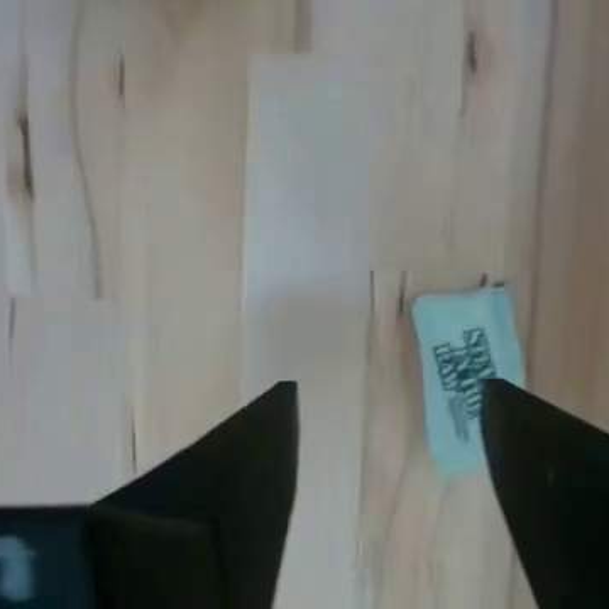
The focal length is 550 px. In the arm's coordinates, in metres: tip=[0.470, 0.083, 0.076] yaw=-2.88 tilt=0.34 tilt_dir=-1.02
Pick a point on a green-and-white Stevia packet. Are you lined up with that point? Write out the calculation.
Green-and-white Stevia packet: pixel (467, 393)
Going straight down, the gripper lands at: (399, 362)
Error right in the picture ≈ 0.022 m
Error up in the picture ≈ -0.010 m
Picture right, in the arm's axes = (cos(yaw), sin(yaw)) = (cos(-2.88), sin(-2.88)) = (-0.966, -0.259)
Picture up, in the arm's axes = (-sin(yaw), cos(yaw)) = (0.259, -0.966)
Move = error right × picture right + error up × picture up = 0.022 × (-0.966, -0.259) + (-0.010) × (0.259, -0.966) = (-0.024, 0.004) m
Goal = tip + move = (0.470, 0.083) + (-0.024, 0.004) = (0.446, 0.087) m
Length of the move = √((-0.024)² + 0.004²) = 0.024 m
Lined up (within 0.02 m)? 0.024 ≥ 0.02, so no
